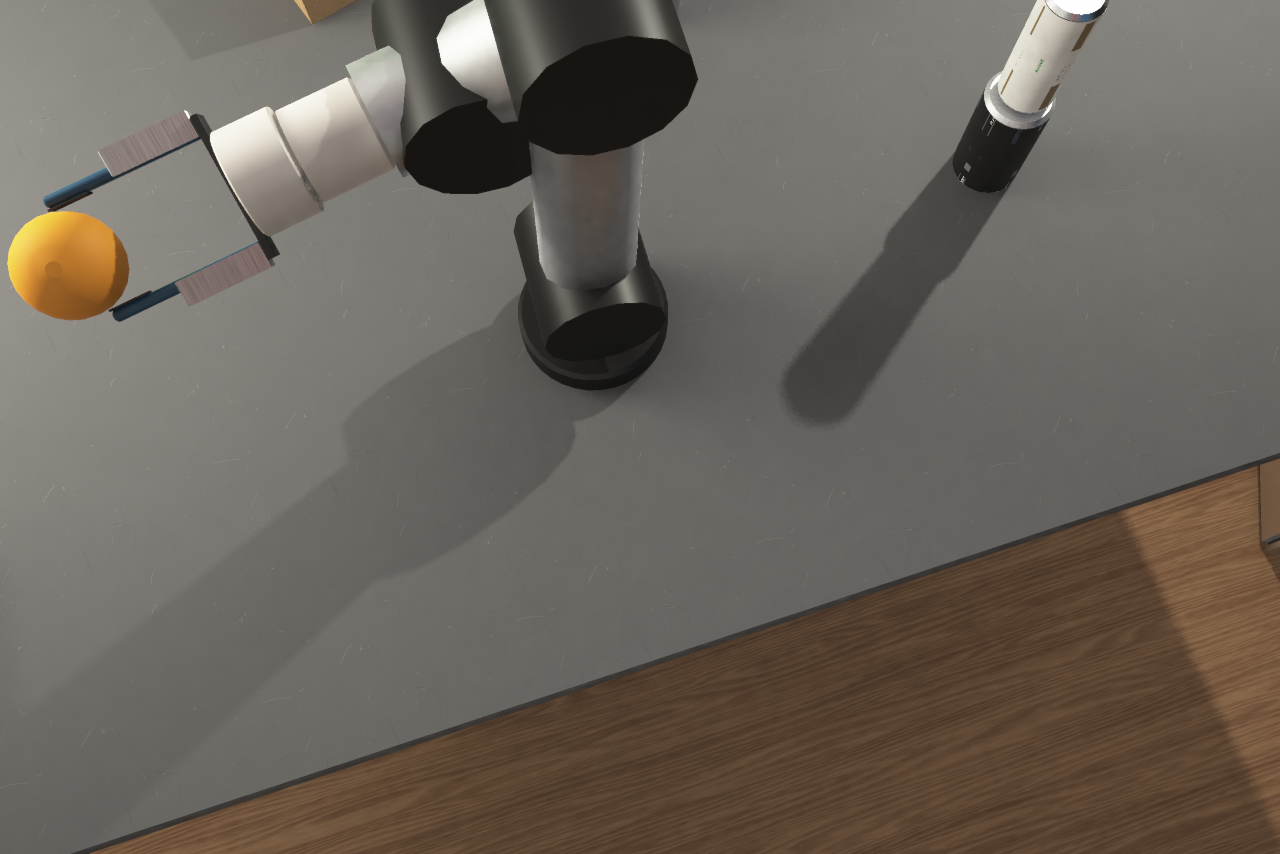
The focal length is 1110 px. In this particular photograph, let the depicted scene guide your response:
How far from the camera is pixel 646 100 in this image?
66.2 centimetres

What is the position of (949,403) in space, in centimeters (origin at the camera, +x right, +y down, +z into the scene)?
(29.6, -2.3, 105.8)

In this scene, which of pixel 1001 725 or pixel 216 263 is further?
pixel 1001 725

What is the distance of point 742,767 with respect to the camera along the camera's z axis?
5.942 feet

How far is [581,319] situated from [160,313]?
458mm

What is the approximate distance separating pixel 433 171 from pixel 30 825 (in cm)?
66.2

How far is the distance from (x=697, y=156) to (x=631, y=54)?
538 millimetres

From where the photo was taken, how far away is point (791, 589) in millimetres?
1002

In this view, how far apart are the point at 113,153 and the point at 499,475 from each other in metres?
0.435

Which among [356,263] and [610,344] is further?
[356,263]

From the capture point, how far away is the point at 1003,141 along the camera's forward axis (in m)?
1.041

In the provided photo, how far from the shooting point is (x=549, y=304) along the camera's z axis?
3.084 feet

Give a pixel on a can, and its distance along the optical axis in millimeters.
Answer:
(1047, 52), 936 millimeters

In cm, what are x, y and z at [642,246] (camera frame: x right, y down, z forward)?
(0.2, -15.9, 97.1)

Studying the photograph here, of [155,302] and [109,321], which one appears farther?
[109,321]

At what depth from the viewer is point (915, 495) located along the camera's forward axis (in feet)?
3.376

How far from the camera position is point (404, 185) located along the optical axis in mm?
1139

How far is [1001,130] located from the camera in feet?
3.375
